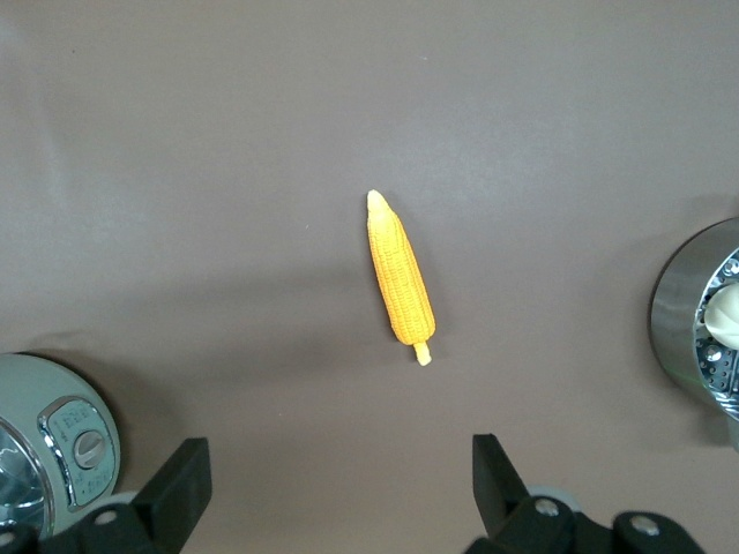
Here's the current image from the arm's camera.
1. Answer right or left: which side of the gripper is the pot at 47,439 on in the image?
left
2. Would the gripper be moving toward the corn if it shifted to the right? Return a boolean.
true
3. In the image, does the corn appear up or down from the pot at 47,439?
up
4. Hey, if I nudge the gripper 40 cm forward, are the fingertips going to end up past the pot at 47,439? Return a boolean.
true
